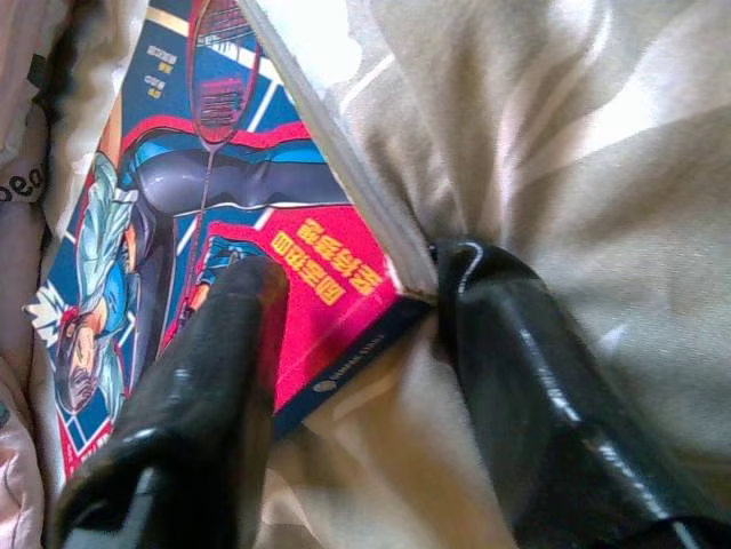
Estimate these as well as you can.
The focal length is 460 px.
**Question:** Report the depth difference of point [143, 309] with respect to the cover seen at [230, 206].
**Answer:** Roughly 3.5cm

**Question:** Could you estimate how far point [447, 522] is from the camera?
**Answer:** Roughly 9.3cm

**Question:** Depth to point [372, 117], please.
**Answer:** Roughly 10.1cm

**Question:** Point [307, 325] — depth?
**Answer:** Roughly 10.6cm

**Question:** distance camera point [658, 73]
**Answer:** Roughly 6.9cm

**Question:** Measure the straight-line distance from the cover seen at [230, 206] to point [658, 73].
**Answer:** Roughly 10.7cm

